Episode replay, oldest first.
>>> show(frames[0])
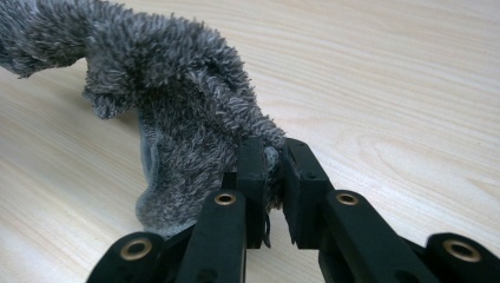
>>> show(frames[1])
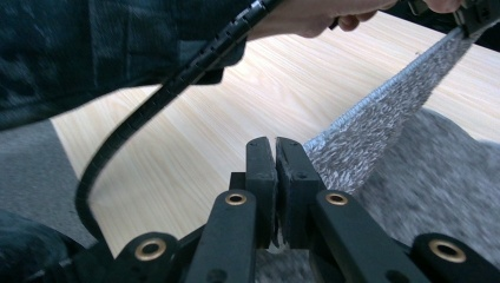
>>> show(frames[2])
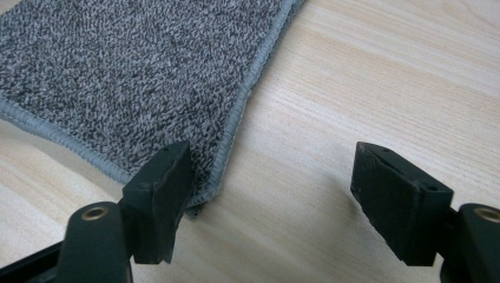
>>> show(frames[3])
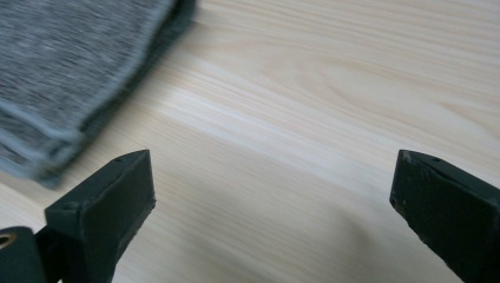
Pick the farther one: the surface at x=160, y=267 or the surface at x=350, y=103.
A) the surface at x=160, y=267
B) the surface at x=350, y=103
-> B
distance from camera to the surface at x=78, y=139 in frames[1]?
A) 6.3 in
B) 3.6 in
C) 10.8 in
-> C
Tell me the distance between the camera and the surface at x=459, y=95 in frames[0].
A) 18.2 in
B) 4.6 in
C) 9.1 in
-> C
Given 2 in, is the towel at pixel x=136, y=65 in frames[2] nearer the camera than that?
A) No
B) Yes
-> A
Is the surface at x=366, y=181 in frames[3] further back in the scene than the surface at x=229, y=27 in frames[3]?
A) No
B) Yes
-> A
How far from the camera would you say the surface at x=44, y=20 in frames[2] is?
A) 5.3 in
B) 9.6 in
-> A
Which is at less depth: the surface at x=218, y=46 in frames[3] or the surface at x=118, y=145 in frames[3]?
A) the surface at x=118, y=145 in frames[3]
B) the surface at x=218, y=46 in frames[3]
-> A
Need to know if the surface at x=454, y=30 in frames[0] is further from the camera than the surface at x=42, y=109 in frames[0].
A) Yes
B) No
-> A
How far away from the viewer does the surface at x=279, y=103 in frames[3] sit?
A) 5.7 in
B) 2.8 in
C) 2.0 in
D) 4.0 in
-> A
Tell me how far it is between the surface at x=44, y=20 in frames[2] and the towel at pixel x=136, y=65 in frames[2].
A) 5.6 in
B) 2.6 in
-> B
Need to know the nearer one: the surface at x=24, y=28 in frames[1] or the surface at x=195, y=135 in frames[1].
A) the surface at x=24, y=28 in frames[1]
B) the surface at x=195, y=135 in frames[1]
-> A
